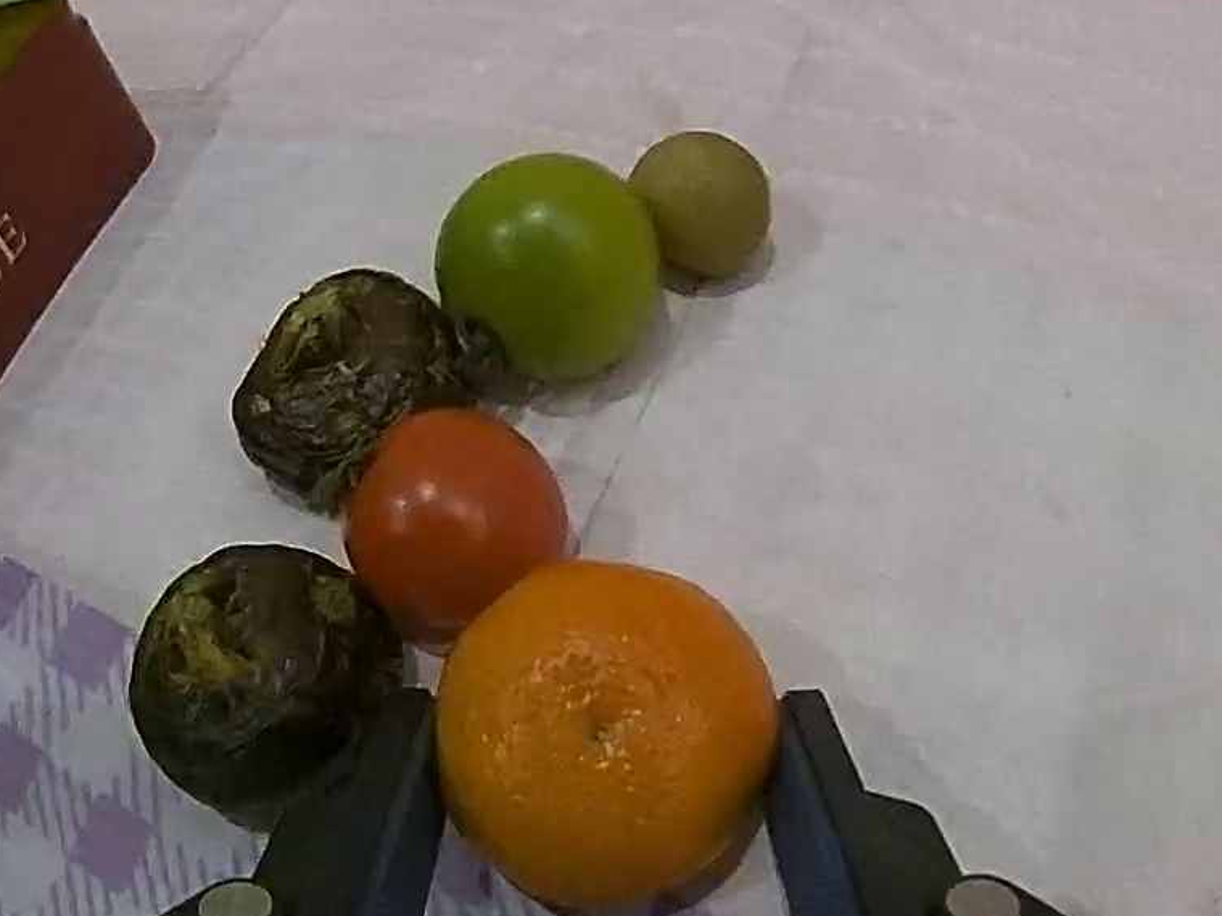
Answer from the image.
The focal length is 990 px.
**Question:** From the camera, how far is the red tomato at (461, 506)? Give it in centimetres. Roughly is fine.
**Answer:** 13 cm

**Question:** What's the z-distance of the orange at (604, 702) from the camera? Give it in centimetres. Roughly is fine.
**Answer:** 10 cm

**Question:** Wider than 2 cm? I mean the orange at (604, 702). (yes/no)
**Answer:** yes

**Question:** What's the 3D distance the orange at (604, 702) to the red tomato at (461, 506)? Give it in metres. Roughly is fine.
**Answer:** 0.04 m

